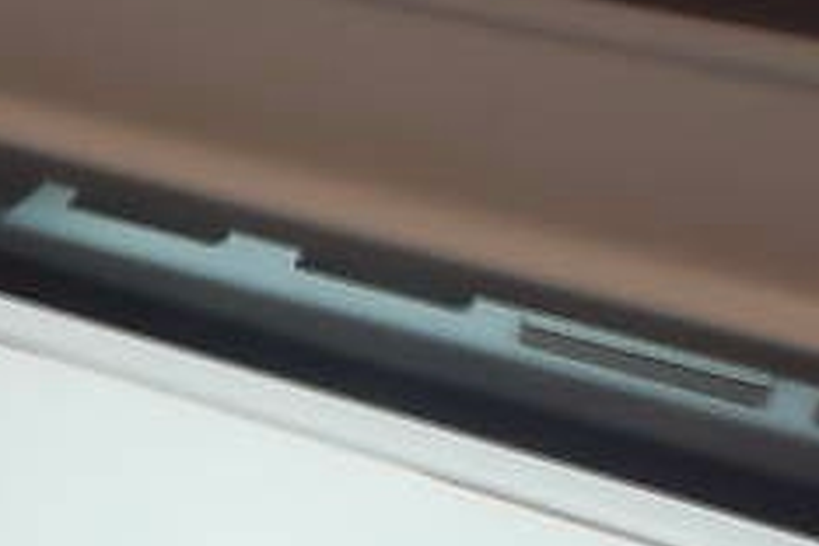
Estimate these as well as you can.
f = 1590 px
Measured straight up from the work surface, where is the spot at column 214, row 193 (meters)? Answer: 0.000
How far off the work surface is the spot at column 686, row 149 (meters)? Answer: 0.029
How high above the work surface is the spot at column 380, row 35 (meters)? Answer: 0.040
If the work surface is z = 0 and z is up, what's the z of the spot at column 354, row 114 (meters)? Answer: 0.019
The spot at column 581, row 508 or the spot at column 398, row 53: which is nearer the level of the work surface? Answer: spot at column 581, row 508
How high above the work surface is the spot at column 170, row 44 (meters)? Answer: 0.026
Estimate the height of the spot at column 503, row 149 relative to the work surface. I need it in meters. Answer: 0.020
